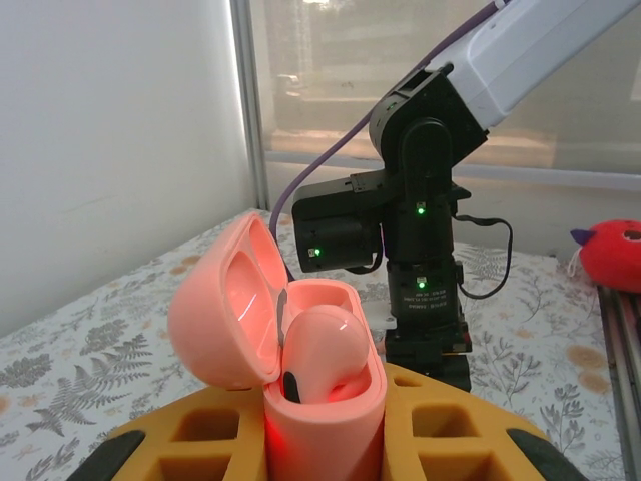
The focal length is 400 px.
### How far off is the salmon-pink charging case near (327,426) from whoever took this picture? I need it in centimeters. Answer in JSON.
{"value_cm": 6.0}

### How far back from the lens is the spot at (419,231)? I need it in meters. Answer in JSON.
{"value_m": 0.290}

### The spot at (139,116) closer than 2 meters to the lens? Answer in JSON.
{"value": true}

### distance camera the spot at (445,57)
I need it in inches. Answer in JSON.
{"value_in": 10.9}

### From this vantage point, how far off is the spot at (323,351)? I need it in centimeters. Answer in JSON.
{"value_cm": 6.7}

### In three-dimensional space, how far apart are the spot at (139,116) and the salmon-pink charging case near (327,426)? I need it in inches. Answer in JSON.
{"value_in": 29.8}

